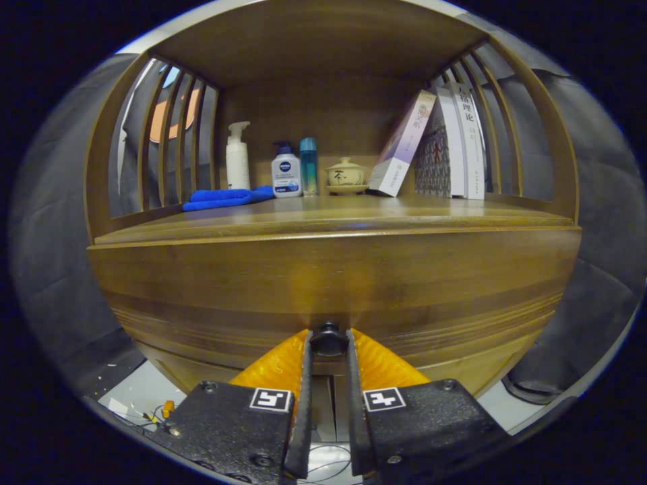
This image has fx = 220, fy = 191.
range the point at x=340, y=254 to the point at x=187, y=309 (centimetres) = 13.1
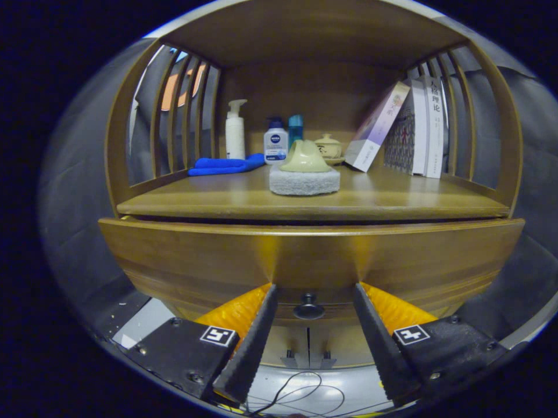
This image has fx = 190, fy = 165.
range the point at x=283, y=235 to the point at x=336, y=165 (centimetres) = 33.2
